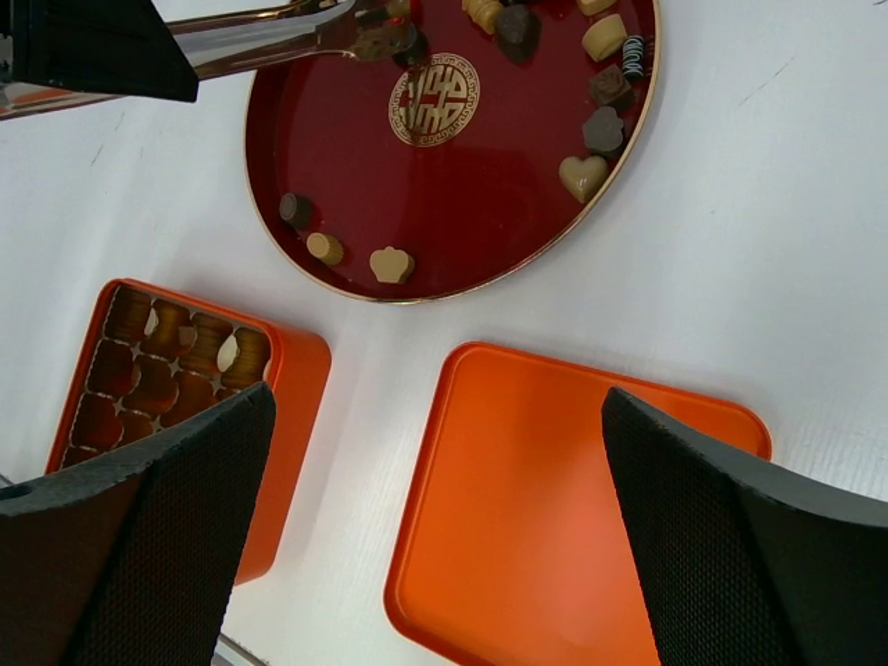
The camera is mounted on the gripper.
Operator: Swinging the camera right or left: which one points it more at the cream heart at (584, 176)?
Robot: right
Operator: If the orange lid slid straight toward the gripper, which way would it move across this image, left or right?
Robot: left
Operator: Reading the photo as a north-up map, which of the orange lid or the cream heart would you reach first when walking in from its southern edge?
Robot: the orange lid
